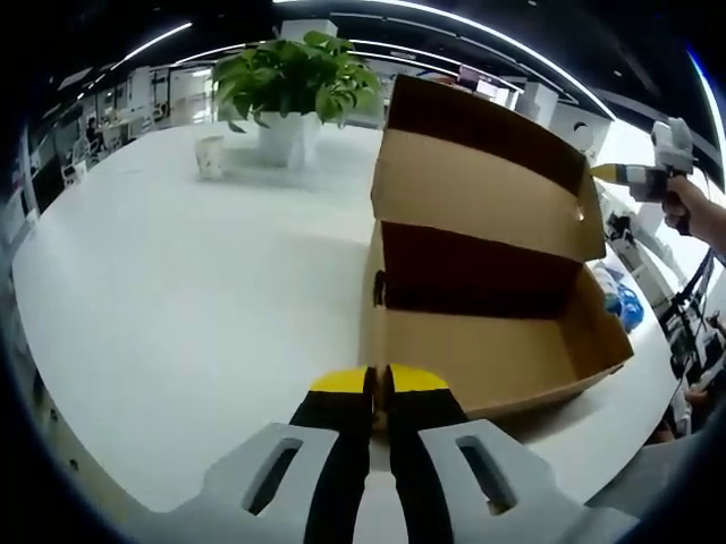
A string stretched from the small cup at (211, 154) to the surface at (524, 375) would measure 61.5 cm.
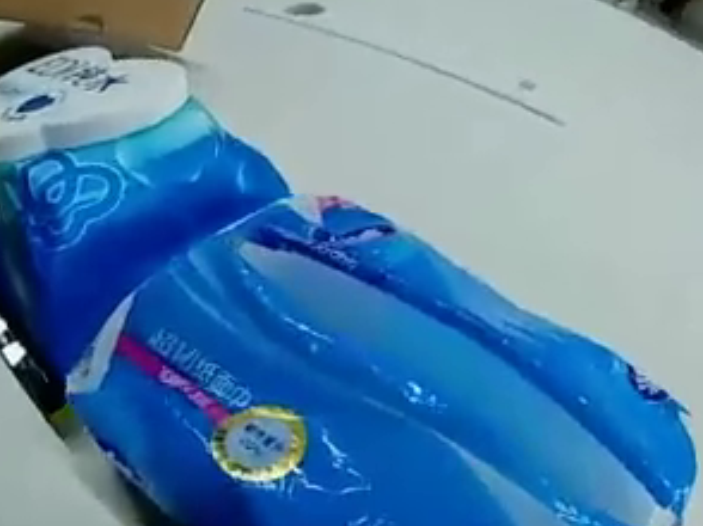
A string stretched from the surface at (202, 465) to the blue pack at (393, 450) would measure 3.8 cm.
